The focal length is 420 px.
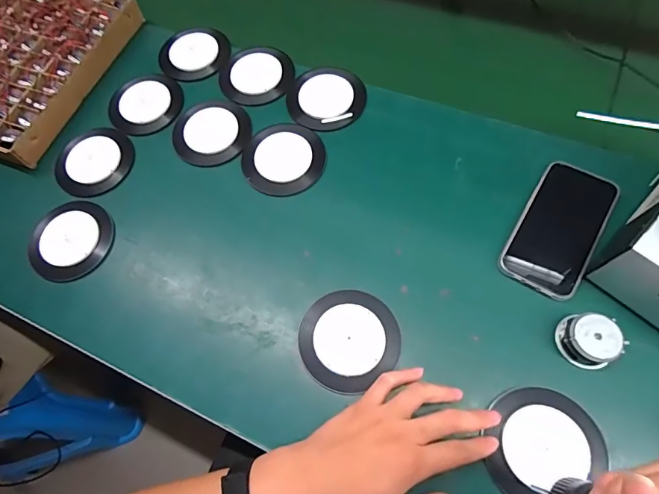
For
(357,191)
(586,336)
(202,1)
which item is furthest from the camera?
(202,1)

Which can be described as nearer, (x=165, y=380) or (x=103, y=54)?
(x=165, y=380)

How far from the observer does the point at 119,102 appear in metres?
0.539

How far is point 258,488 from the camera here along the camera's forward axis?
33.3 cm

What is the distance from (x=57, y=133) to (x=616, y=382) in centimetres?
69.3

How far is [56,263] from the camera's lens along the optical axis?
457mm

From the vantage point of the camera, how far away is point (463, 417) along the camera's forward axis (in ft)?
1.197

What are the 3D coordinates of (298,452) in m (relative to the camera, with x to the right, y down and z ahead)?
(-0.026, 0.174, 0.350)

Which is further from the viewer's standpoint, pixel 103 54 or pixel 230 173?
pixel 103 54

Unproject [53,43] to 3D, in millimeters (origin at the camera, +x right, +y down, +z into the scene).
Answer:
(-386, -284, 554)

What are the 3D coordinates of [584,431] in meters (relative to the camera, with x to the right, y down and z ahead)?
(0.220, 0.160, 0.376)

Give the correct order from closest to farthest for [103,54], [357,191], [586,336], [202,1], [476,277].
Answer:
[586,336] → [476,277] → [357,191] → [103,54] → [202,1]

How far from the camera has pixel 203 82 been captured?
562 millimetres

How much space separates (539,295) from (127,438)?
3.483 ft

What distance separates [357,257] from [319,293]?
58mm

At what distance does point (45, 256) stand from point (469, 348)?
47.0 cm

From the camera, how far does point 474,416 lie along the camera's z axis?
1.214ft

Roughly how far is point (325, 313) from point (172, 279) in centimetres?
17.6

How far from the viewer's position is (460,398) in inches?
15.36

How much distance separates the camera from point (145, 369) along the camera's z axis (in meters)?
0.425

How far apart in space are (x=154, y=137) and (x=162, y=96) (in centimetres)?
6.5

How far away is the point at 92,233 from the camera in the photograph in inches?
18.53
